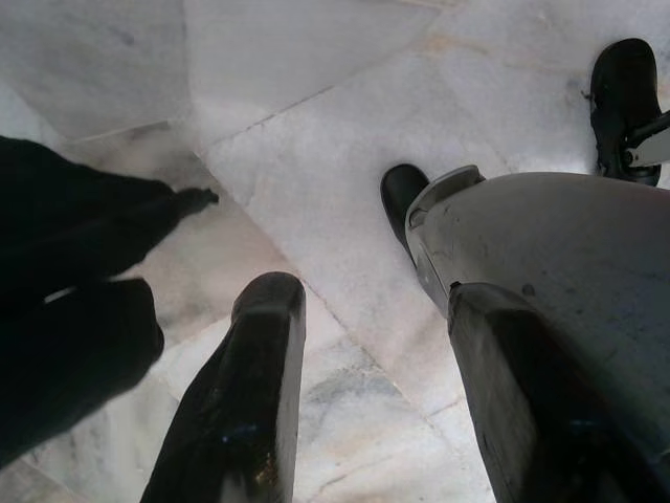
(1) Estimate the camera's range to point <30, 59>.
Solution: 59.6cm
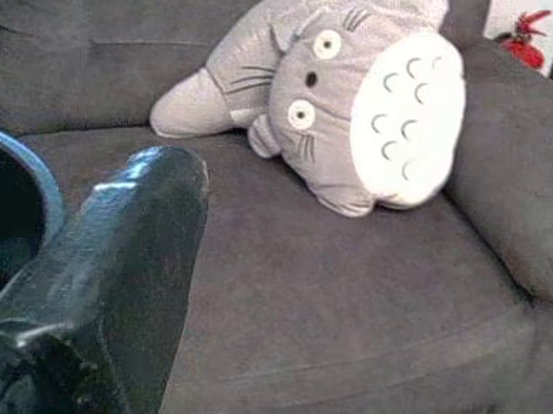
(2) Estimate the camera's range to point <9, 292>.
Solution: 6.3cm
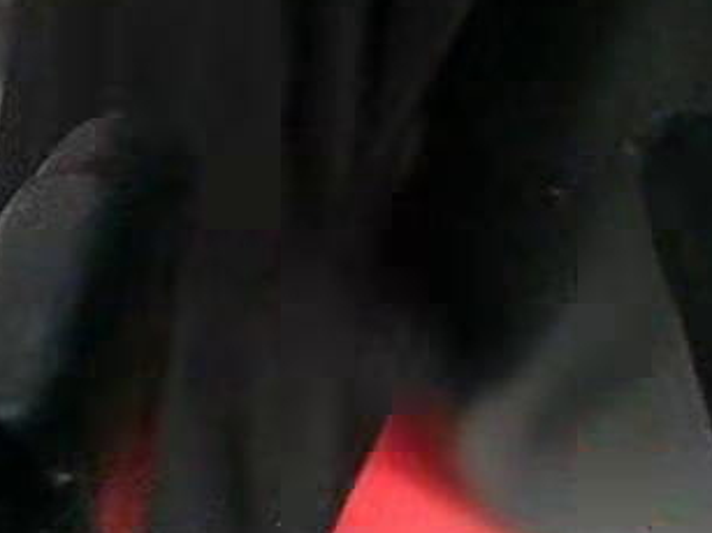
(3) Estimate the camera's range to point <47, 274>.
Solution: 6.2cm
